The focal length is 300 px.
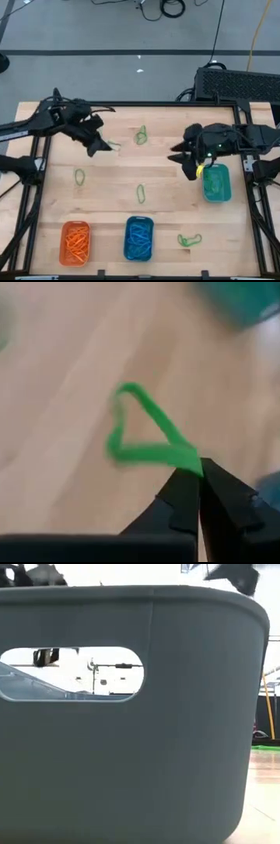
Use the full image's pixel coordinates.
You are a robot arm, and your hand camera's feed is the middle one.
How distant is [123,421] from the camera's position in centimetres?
30.5

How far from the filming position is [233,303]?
435mm

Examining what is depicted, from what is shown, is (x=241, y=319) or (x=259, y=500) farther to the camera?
(x=241, y=319)

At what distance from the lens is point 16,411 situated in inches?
9.98

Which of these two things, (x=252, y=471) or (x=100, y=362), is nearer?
(x=100, y=362)

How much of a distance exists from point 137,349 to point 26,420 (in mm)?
150

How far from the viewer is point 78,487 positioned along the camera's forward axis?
0.859 ft

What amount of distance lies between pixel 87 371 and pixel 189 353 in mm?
151

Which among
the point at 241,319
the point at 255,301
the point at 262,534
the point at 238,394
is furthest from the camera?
the point at 255,301

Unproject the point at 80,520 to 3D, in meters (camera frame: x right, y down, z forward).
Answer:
(-0.050, 0.083, 0.255)

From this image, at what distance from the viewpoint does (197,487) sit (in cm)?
8.0

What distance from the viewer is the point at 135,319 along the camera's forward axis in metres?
0.353

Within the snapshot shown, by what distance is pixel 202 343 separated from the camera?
0.407 m

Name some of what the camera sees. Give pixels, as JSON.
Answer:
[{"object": "green rubber band", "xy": [141, 437]}]

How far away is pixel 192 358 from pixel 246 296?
0.212 metres

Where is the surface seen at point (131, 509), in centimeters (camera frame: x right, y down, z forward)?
(-0.7, 8.3, 28.1)

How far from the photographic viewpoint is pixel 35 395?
0.266 meters

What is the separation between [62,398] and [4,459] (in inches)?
2.84
